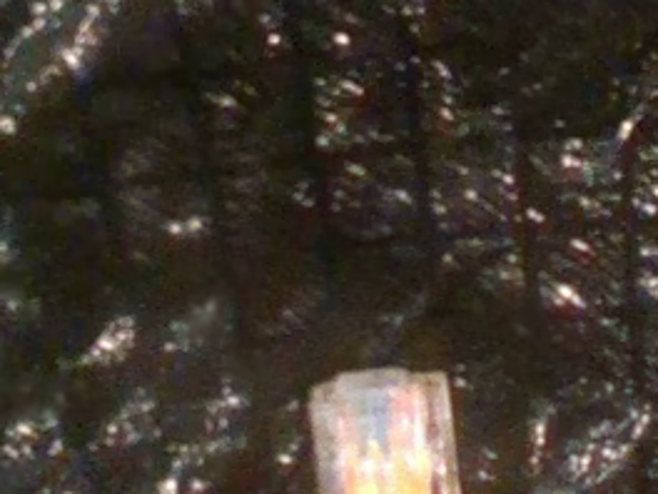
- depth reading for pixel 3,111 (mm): 125
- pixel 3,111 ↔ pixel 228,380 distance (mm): 30
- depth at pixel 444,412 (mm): 133
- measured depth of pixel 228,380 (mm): 134
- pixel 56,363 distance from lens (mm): 134
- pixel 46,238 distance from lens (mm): 129
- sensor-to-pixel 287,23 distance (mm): 121
